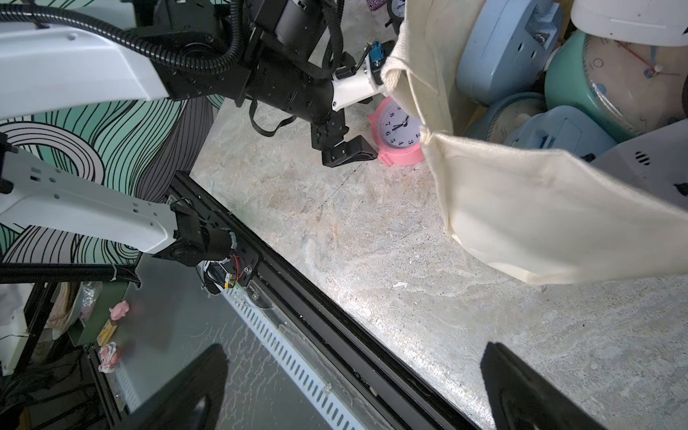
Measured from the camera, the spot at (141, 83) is 0.229 metres away.
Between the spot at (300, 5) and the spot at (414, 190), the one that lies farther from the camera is the spot at (414, 190).
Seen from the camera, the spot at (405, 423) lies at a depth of 0.355 metres.
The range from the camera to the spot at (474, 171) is 0.143 metres.
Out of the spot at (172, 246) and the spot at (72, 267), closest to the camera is the spot at (172, 246).
